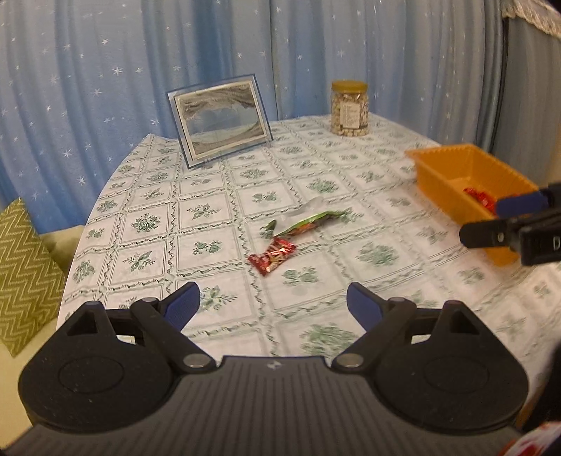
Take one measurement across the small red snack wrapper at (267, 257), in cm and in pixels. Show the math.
Physical size: about 5.2 cm
Opposite edges: (255, 267), (289, 242)
Size in the image = sqrt((289 - 255)^2 + (267 - 242)^2) = 42 px
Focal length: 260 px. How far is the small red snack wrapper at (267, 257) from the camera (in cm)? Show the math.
Distance = focal length * physical size / size in the image = 260 * 5.2 / 42 = 32.2 cm
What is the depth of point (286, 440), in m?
0.036
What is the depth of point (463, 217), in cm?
31.0
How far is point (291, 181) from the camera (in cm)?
46.2
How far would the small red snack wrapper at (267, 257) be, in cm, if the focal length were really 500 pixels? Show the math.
Distance = focal length * physical size / size in the image = 500 * 5.2 / 42 = 61.9 cm
